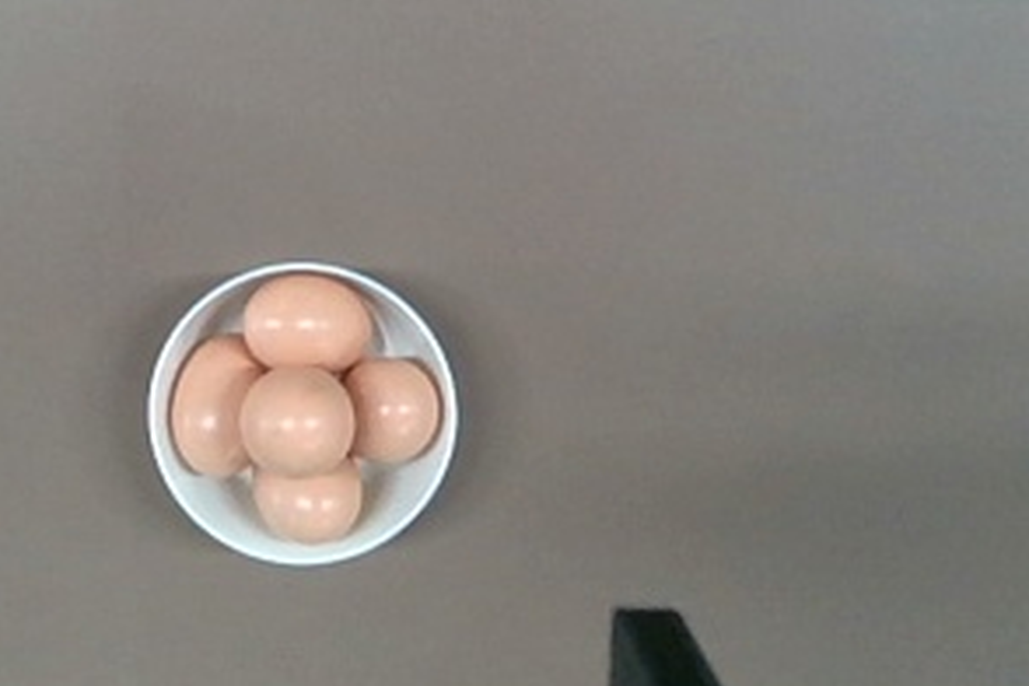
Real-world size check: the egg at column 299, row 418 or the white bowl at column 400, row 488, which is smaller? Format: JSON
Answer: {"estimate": "egg"}
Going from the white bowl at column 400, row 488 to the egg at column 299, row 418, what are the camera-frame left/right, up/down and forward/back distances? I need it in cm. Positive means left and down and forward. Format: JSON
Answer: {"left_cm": 4.0, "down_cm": -3.4, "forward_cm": -2.9}
